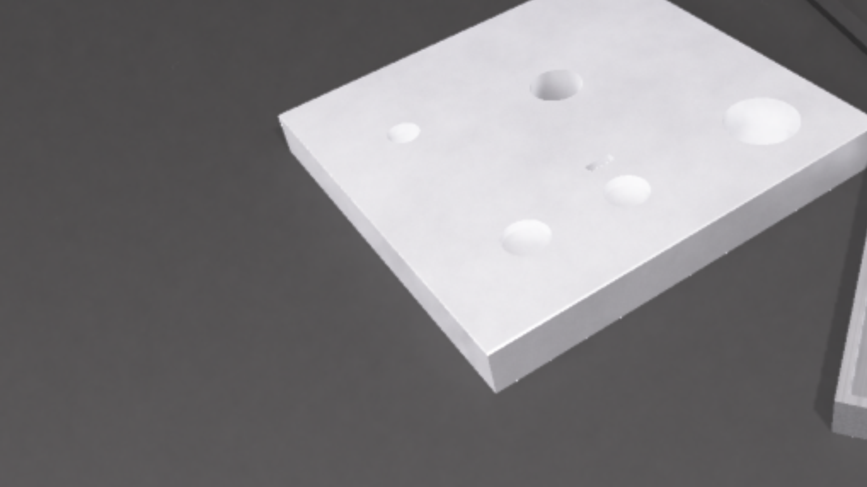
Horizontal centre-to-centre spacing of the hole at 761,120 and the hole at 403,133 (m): 0.158
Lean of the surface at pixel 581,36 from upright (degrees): 90
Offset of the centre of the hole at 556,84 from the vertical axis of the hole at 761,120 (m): 0.097
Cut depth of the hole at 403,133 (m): 0.005
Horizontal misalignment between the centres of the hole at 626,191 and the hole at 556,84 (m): 0.084
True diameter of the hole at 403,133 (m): 0.015
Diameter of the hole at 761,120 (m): 0.033
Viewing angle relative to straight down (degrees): 48
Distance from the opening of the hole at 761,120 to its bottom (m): 0.014
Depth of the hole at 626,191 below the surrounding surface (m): 0.005
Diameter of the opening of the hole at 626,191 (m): 0.019
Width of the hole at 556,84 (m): 0.025
